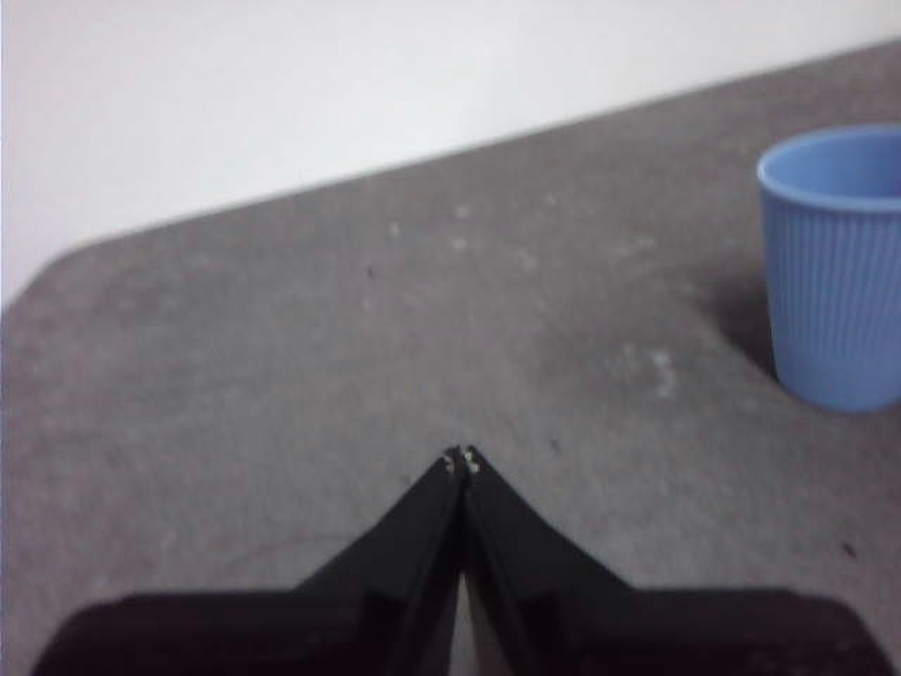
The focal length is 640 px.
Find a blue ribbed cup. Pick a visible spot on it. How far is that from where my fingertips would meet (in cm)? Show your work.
Where the fingertips would meet: at (460, 468), depth: about 13.3 cm
Blue ribbed cup: at (831, 182), depth: about 29.2 cm
Ahead = object depth - fingertip depth = 29.2 - 13.3 = 15.9 cm
Right of the fingertips: about 16.8 cm
Down from the fingertips: about -9.8 cm
Straight-line distance = sqrt(ahead^2 + right^2 + down^2) = sqrt(15.9^2 + 16.8^2 + (-9.8)^2) = 25.1 cm
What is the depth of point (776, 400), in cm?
30.3
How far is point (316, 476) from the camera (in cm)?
31.9
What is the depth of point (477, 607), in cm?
10.3
